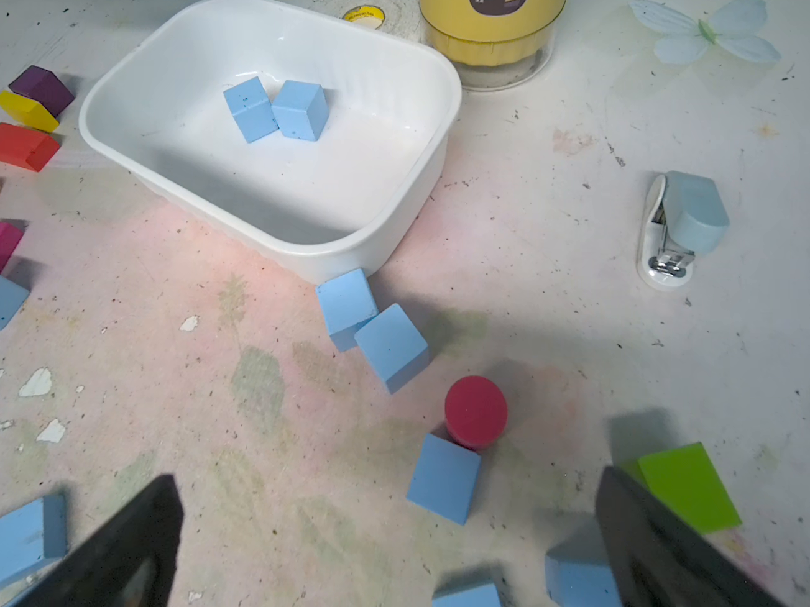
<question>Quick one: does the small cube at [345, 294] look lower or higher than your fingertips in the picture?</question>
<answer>higher</answer>
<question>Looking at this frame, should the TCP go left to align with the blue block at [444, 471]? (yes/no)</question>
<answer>no</answer>
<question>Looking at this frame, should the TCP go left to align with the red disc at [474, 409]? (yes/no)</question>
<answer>no</answer>
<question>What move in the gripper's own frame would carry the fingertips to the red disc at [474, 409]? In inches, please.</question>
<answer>1.8 inches right, 2.7 inches down and 3.4 inches forward</answer>
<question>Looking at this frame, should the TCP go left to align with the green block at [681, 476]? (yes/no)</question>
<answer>no</answer>
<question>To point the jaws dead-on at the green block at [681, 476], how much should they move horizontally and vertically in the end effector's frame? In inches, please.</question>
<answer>5.1 inches right and 3.0 inches down</answer>
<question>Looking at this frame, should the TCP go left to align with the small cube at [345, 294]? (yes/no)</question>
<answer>yes</answer>
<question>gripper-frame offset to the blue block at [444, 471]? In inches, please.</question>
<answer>1.2 inches right, 3.7 inches down and 3.0 inches forward</answer>
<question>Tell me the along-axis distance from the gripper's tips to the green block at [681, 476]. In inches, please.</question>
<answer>2.4 inches</answer>
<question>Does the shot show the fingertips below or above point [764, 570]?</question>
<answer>above</answer>
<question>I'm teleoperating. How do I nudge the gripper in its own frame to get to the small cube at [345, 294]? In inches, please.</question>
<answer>0.8 inches left, 1.6 inches down and 5.5 inches forward</answer>
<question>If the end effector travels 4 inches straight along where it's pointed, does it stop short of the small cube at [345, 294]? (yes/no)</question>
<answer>yes</answer>
